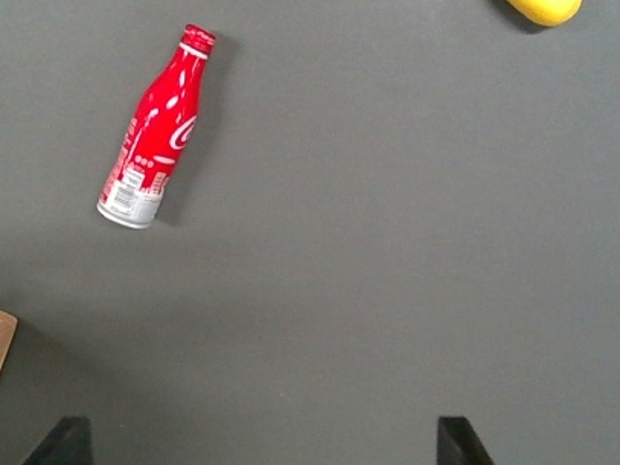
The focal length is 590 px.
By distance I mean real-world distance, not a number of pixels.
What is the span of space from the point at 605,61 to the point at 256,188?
1.107ft

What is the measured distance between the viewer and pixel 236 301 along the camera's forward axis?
59.1cm

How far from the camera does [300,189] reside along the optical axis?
0.561 m

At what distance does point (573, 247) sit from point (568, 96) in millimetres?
146

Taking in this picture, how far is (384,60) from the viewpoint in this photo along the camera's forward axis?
0.530m

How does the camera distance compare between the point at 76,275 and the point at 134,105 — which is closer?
the point at 134,105

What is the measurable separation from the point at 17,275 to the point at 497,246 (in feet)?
1.569

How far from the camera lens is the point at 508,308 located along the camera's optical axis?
594mm

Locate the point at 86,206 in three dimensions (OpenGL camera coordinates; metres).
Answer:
(-0.218, 0.025, -0.565)

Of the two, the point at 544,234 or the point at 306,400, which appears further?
the point at 306,400

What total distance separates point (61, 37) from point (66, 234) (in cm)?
18.6

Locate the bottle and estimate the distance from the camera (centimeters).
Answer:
(156,130), 50.4 centimeters

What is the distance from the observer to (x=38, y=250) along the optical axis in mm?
576

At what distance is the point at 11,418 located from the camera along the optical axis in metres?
0.625

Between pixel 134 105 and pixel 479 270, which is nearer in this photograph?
pixel 134 105

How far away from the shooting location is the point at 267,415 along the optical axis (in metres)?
0.625

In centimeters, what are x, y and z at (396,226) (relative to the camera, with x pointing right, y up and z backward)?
(8.4, 0.6, -57.1)

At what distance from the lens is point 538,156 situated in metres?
0.553
